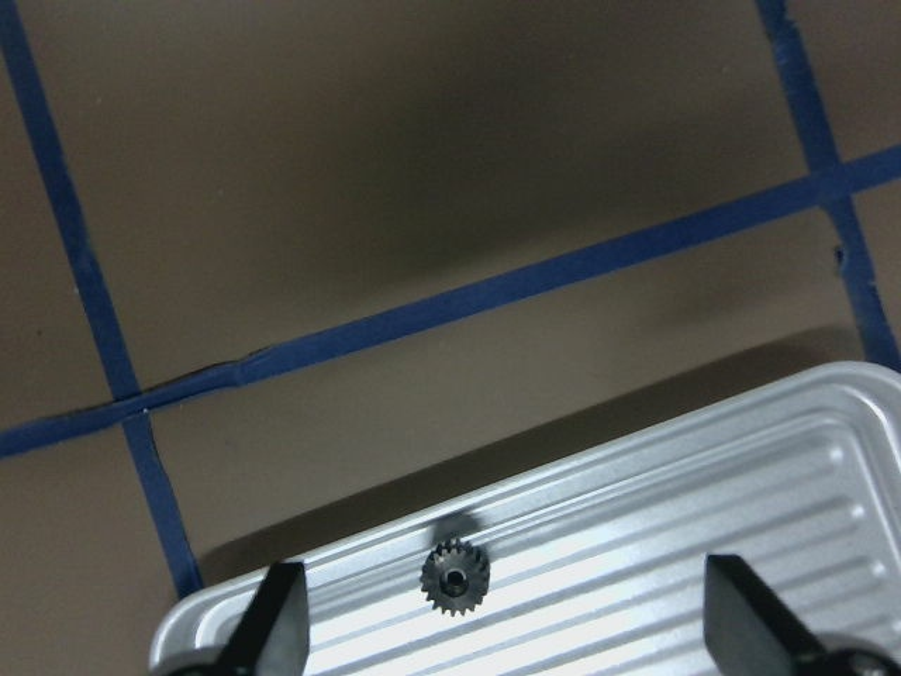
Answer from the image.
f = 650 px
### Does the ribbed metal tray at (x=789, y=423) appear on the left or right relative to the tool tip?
right

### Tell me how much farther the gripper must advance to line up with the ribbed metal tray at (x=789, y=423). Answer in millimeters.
43 mm

